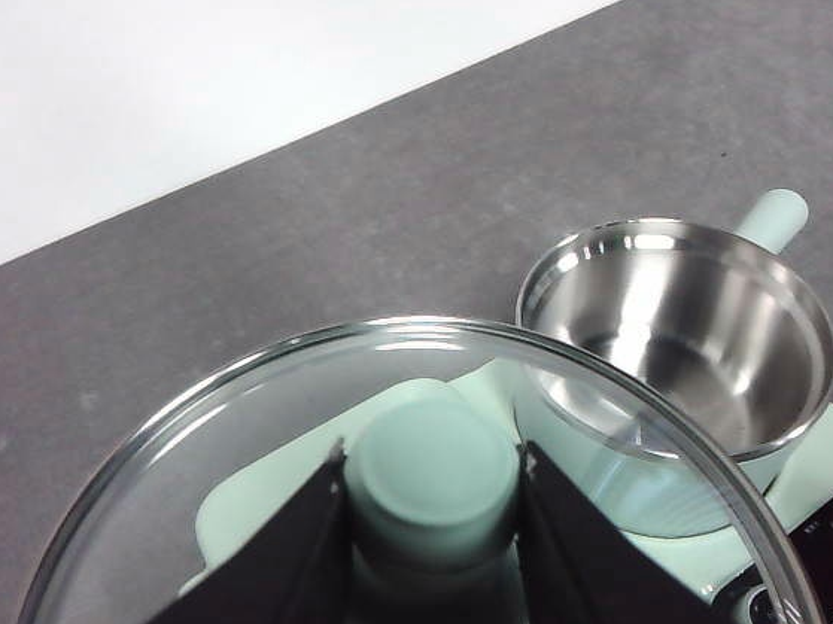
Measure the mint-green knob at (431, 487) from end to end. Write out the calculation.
Physical span ≈ 2.6 cm
Endpoints: (431, 399), (431, 571)
Span in the image = 571 − 399 = 172 px
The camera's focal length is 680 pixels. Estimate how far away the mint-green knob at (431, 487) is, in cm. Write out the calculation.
Distance from the camera = focal length × physical span / span in the image = 680 × 2.6 / 172 = 10.3 cm
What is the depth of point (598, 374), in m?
0.18
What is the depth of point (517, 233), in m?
0.60
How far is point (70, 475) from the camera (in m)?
0.47
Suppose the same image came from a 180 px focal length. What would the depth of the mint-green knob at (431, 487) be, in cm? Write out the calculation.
Distance from the camera = focal length × physical span / span in the image = 180 × 2.6 / 172 = 2.7 cm
